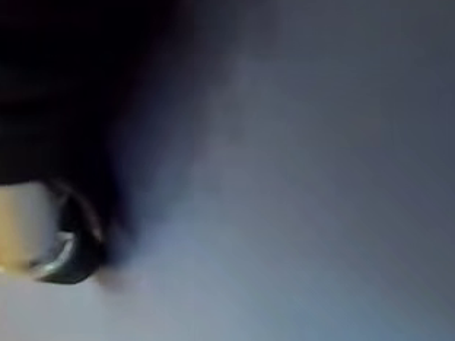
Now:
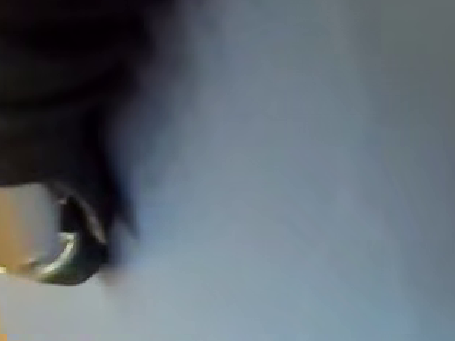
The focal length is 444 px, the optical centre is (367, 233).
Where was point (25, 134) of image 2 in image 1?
on the gripper
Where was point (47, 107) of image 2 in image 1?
on the gripper
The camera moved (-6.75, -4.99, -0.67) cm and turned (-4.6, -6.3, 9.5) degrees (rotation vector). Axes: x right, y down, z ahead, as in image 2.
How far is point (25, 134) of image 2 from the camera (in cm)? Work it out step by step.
Match in image 1: it moves with the camera, so can't triangulate
Depth ≈ 7.6 cm
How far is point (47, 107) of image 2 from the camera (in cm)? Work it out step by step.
Match in image 1: it moves with the camera, so can't triangulate
Depth ≈ 7.5 cm
